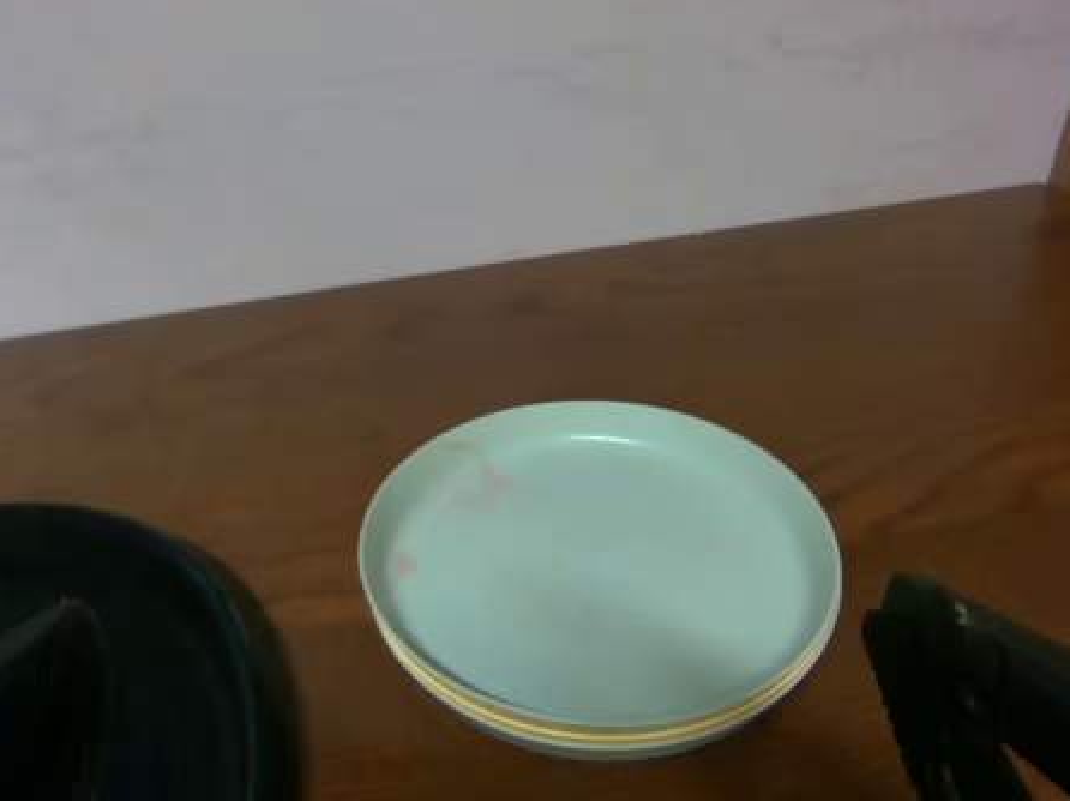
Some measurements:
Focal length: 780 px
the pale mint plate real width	18.2 cm
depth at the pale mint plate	33.2 cm
